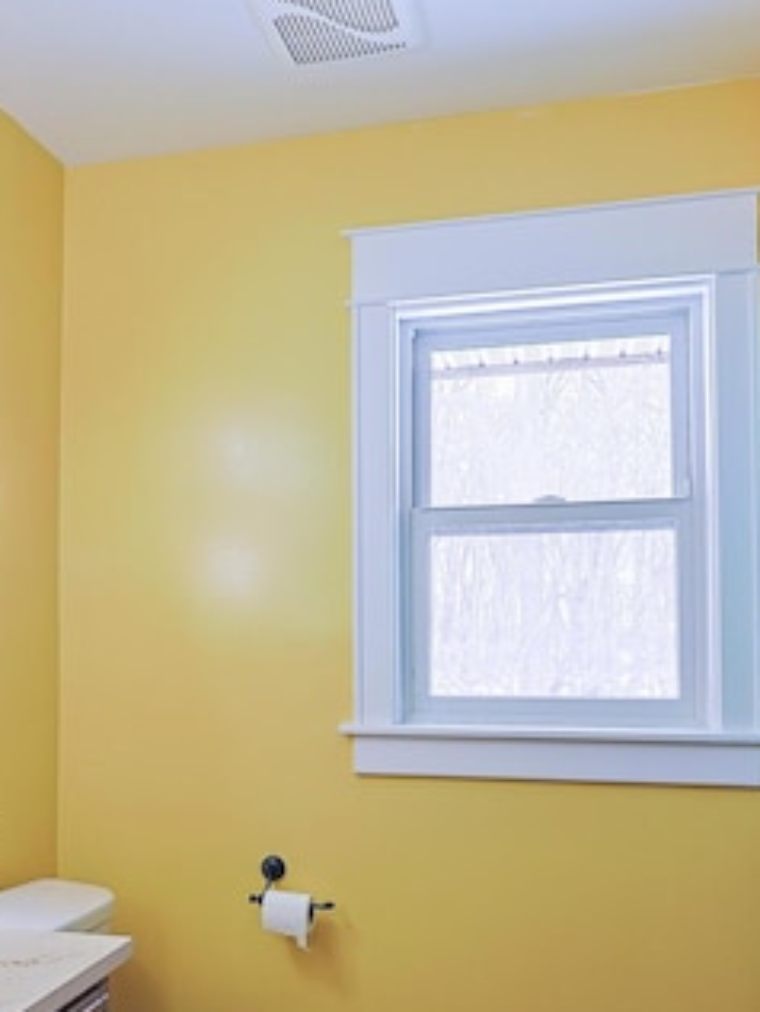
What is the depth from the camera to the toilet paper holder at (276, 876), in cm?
223.6
